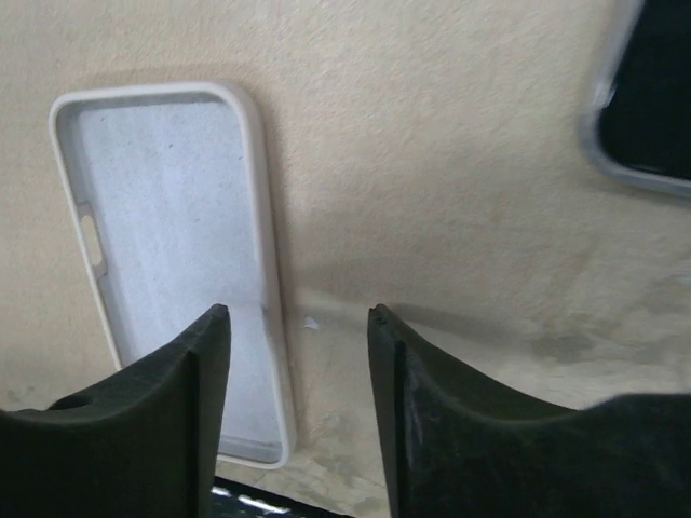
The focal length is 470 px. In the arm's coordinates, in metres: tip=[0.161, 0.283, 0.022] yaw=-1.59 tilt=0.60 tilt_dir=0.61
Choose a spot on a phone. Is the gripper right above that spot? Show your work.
Phone: pixel (666, 123)
Going straight down, the gripper lands at: (315, 295)
Gap right in the image ≈ 0.085 m
Gap up in the image ≈ 0.062 m
Image right, in the arm's axes = (cos(yaw), sin(yaw)) = (cos(-1.59), sin(-1.59)) = (-0.019, -1.000)
Image up, in the arm's axes = (-sin(yaw), cos(yaw)) = (1.000, -0.019)
Move = gap right × image right + gap up × image up = 0.085 × (-0.019, -1.000) + 0.062 × (1.000, -0.019) = (0.060, -0.086) m
New position = tip + move = (0.161, 0.283) + (0.060, -0.086) = (0.221, 0.197) m
Distance to move = √(0.060² + (-0.086)²) = 0.105 m
Lined up (within 0.02 m)? 0.105 ≥ 0.02, so no
